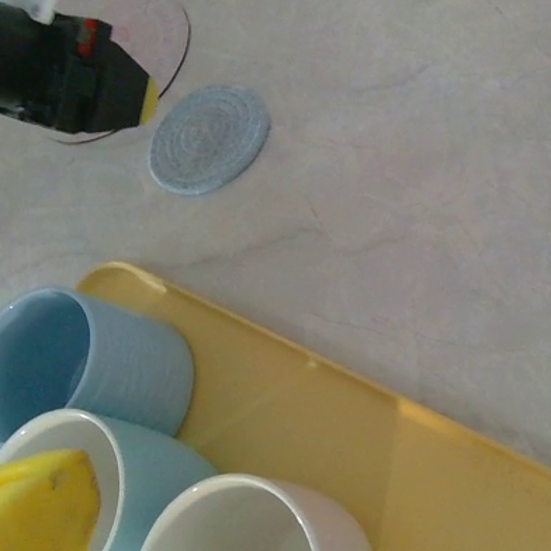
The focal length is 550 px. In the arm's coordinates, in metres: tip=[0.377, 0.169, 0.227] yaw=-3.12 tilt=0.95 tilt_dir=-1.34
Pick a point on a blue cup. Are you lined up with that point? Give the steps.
Blue cup: at (70, 367)
Spot straight below the gripper: (484, 521)
Error right in the image ≈ -0.267 m
Error up in the image ≈ 0.100 m
Image right, in the arm's axes = (cos(yaw), sin(yaw)) = (cos(-3.12), sin(-3.12)) = (-1.000, -0.022)
Image up, in the arm's axes = (-sin(yaw), cos(yaw)) = (0.022, -1.000)
Move = error right × image right + error up × image up = -0.267 × (-1.000, -0.022) + 0.100 × (0.022, -1.000) = (0.269, -0.094) m
Goal = tip + move = (0.377, 0.169) + (0.269, -0.094) = (0.646, 0.075) m
Length of the move = √(0.269² + (-0.094)²) = 0.285 m
Lined up (within 0.02 m)? 0.285 ≥ 0.02, so no
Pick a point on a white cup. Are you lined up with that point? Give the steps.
White cup: at (253, 548)
Spot straight below the gripper: (484, 521)
Error right in the image ≈ -0.108 m
Error up in the image ≈ -0.012 m
Image right, in the arm's axes = (cos(yaw), sin(yaw)) = (cos(-3.12), sin(-3.12)) = (-1.000, -0.022)
Image up, in the arm's axes = (-sin(yaw), cos(yaw)) = (0.022, -1.000)
Move = error right × image right + error up × image up = -0.108 × (-1.000, -0.022) + (-0.012) × (0.022, -1.000) = (0.108, 0.014) m
Goal = tip + move = (0.377, 0.169) + (0.108, 0.014) = (0.485, 0.183) m
Length of the move = √(0.108² + 0.014²) = 0.109 m
Lined up (within 0.02 m)? 0.109 ≥ 0.02, so no
